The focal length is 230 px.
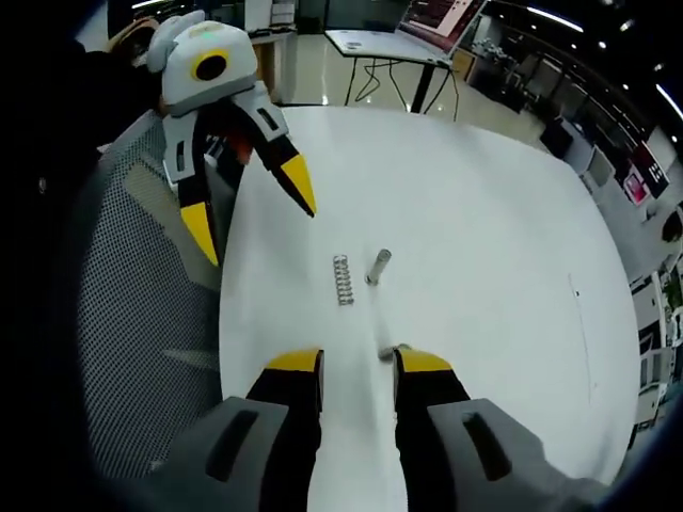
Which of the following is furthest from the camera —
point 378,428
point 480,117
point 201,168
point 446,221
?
point 480,117

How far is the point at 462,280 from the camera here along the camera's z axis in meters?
0.258

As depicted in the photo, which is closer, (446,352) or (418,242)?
(446,352)

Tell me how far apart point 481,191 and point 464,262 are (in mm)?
172

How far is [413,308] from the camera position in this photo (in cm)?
23.5

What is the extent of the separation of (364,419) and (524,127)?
4876mm

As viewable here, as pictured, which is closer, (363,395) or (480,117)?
(363,395)

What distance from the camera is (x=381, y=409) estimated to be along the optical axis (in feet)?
0.591

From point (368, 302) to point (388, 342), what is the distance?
48 millimetres

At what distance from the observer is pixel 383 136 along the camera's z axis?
1.280ft

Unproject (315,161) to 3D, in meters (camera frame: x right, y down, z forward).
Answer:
(-0.054, -0.143, 0.334)

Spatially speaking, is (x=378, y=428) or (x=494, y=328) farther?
(x=494, y=328)

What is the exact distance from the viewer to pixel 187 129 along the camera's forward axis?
11.8 cm

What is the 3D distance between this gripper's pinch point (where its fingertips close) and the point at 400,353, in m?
0.038

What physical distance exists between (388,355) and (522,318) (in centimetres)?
20.6

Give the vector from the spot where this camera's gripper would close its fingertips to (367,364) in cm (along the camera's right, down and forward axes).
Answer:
(1.3, 4.8, 7.7)

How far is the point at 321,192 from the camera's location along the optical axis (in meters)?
0.302

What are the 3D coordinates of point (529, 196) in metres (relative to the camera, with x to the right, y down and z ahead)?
(0.404, -0.125, 0.378)

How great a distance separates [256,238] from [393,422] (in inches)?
10.09

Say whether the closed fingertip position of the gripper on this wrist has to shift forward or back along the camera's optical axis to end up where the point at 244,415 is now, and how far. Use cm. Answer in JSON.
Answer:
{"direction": "back", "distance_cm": 7.2}

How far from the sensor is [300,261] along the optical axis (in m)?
0.249

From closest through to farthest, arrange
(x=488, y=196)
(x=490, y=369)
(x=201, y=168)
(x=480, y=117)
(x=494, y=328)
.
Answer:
(x=201, y=168), (x=490, y=369), (x=494, y=328), (x=488, y=196), (x=480, y=117)

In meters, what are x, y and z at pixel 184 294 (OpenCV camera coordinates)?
(-0.182, 0.047, 0.197)

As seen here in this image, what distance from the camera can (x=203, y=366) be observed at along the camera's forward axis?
191 millimetres

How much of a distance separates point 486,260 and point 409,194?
0.486ft

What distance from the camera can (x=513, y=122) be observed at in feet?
8.987

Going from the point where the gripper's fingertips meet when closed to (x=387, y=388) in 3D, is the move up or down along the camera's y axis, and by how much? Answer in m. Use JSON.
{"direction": "down", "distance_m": 0.072}
